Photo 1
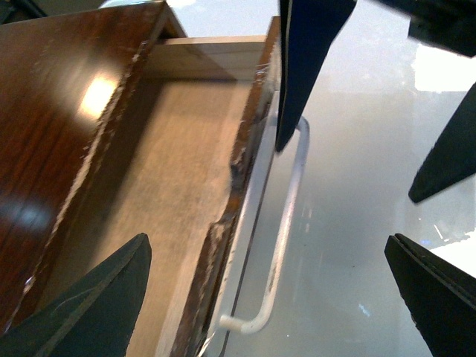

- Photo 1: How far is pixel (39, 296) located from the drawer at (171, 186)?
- 0.123 metres
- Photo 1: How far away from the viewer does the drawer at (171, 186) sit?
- 0.263 metres
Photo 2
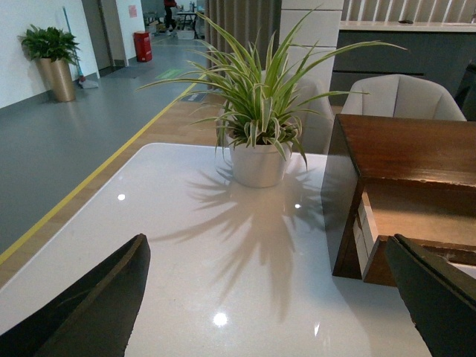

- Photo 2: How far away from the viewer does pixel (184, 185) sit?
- 0.784 metres
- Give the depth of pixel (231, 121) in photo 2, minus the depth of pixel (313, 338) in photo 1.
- 0.375 metres
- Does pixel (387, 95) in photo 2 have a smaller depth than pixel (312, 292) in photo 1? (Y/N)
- N
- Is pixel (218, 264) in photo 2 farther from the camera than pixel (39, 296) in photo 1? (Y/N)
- Y
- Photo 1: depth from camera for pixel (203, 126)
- 0.281 metres
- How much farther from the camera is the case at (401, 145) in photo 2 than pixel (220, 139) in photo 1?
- 0.215 metres
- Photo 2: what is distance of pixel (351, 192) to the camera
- 0.436 metres
